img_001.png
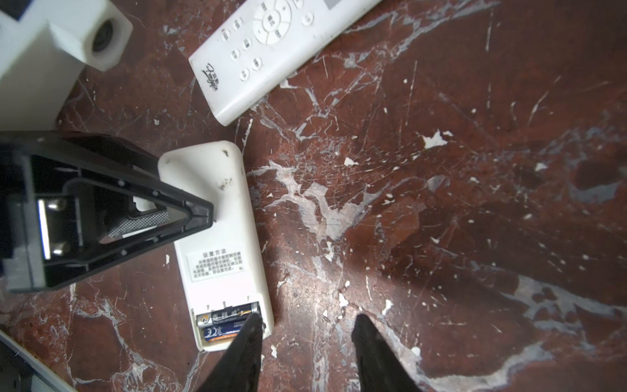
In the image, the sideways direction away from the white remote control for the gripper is right.
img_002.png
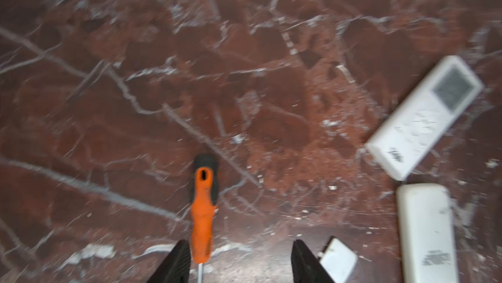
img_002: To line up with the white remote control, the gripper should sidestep right.
